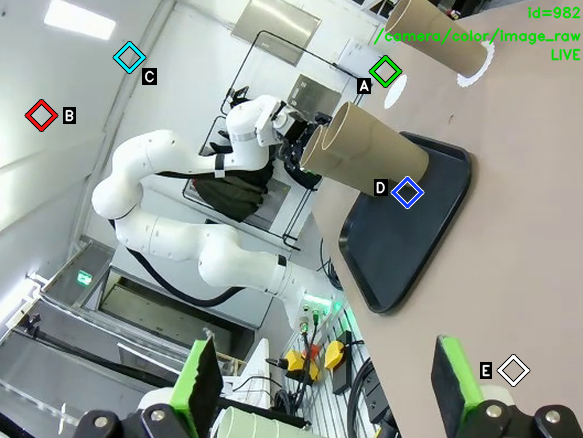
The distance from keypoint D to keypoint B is 119 in.
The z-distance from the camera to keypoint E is 11 in.
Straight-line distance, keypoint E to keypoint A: 38 in.
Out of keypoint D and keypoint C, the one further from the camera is keypoint C.
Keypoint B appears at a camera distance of 103 in.
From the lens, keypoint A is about 43 in away.
